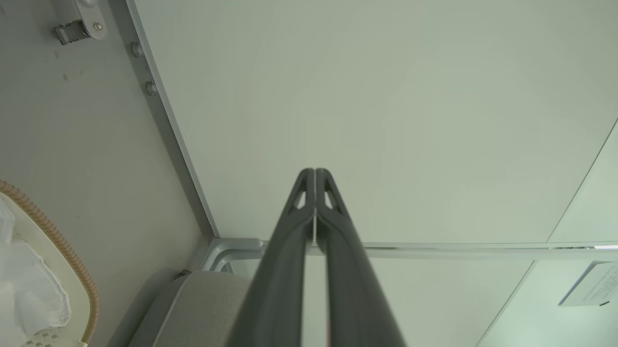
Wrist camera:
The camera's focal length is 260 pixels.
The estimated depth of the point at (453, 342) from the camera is 1189mm.
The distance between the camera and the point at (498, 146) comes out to 607mm.
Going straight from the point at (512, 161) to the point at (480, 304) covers 680mm.
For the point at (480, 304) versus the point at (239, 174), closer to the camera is the point at (239, 174).
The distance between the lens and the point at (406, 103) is 580mm.
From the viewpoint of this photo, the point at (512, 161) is 625mm away.
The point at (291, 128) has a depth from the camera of 656mm.
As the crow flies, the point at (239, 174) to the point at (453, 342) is 1264mm.
